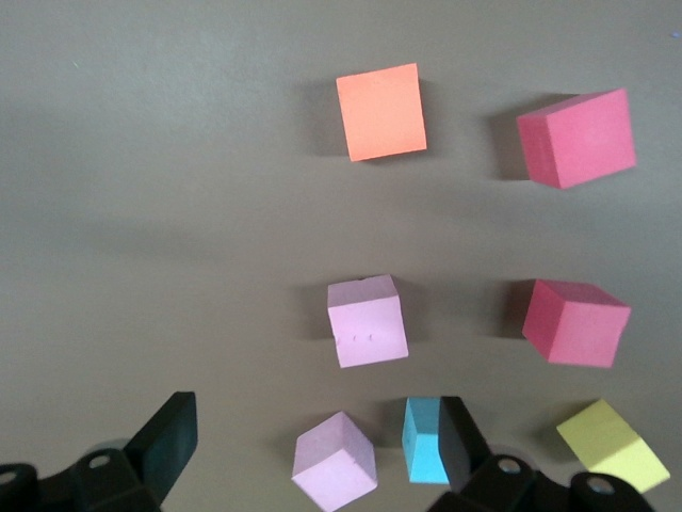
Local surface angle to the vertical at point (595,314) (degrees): 88°
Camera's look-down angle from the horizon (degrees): 73°
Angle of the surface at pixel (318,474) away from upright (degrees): 88°
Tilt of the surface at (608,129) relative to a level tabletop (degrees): 2°
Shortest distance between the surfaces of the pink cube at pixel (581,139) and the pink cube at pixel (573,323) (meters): 0.098 m
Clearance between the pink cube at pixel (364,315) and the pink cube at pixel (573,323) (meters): 0.124 m
